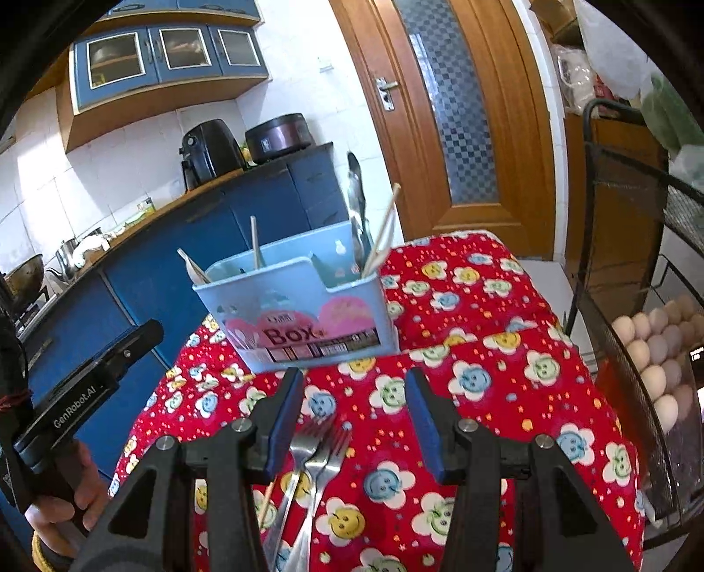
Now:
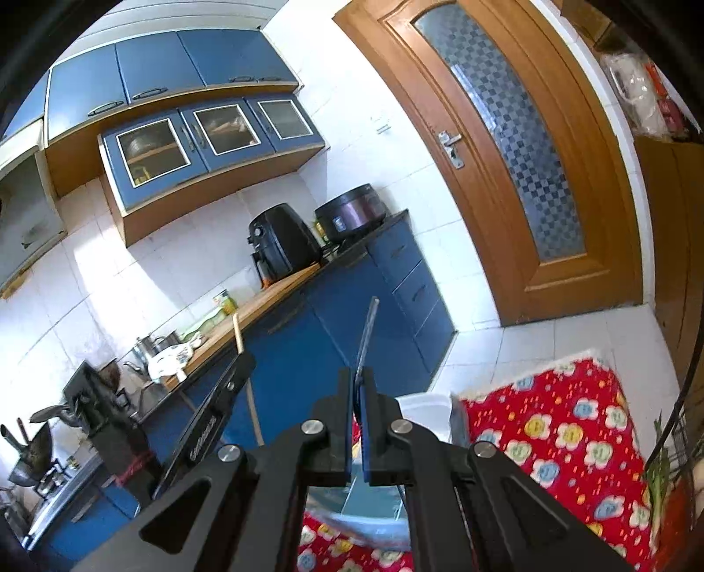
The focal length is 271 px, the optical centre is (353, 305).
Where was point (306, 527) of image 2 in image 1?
[209, 376]
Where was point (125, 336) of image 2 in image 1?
[51, 241]
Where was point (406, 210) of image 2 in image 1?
[330, 143]
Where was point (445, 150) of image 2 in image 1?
[379, 93]
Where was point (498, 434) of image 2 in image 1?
[396, 276]
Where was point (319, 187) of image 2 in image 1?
[252, 116]
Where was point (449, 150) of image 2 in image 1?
[383, 94]
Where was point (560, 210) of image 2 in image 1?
[478, 162]
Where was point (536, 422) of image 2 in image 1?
[432, 266]
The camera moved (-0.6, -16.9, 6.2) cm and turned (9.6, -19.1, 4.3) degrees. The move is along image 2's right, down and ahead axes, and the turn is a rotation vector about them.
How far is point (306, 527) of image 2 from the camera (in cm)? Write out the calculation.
Same point in image 1: (209, 376)
Lens distortion: too large to triangulate
Depth by eye ≈ 31.1 cm
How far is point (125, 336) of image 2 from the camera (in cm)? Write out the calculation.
Same point in image 1: (51, 241)
Lens distortion: too large to triangulate
Depth by eye ≈ 79.6 cm
